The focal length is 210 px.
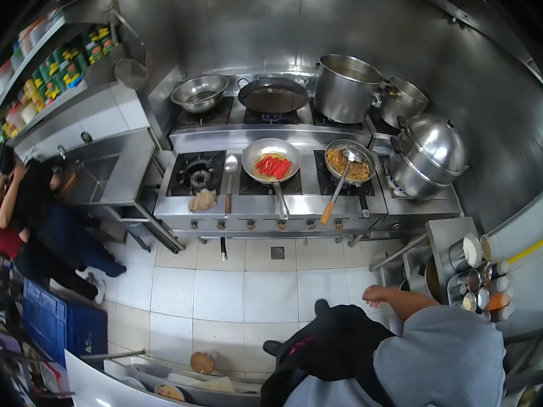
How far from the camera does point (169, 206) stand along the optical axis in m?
0.939

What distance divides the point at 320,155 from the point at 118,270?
5.861ft

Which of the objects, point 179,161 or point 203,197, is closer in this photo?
point 203,197

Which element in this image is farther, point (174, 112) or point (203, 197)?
point (174, 112)

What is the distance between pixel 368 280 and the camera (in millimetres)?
1409

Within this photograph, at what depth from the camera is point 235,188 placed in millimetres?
988

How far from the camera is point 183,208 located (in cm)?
93.6

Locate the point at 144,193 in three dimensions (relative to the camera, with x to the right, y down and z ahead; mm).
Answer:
(-828, -69, 1187)

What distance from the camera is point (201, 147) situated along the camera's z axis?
1.163 metres

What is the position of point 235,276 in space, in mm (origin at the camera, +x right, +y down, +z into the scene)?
(-272, 538, 1465)

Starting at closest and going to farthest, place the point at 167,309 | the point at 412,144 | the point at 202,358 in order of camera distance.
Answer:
the point at 412,144 → the point at 202,358 → the point at 167,309

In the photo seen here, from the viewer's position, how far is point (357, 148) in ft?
3.389

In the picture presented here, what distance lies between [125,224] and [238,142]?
0.917 metres

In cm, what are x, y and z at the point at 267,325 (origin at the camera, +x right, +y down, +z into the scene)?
(-3.3, 84.3, 127.5)

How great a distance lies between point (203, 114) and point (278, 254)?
1.101 meters

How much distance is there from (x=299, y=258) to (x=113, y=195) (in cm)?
131.4

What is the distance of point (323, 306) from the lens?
4.091 feet

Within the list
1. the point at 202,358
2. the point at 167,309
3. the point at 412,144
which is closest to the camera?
the point at 412,144

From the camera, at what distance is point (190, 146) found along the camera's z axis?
1146 mm

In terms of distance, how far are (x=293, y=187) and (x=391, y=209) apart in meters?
0.516

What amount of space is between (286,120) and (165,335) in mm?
1676

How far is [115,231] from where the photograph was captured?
1337 mm

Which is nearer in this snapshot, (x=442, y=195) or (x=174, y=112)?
(x=442, y=195)
